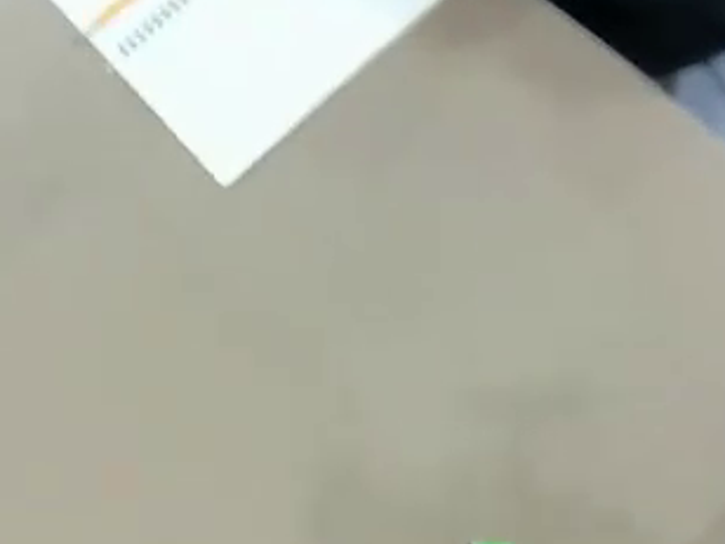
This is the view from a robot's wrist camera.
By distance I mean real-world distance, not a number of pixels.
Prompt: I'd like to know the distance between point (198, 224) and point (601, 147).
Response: I get 27.0 cm.

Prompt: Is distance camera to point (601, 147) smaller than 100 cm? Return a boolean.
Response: True

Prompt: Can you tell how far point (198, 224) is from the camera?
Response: About 56.8 cm from the camera.

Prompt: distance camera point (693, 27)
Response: Close to 54.4 cm.

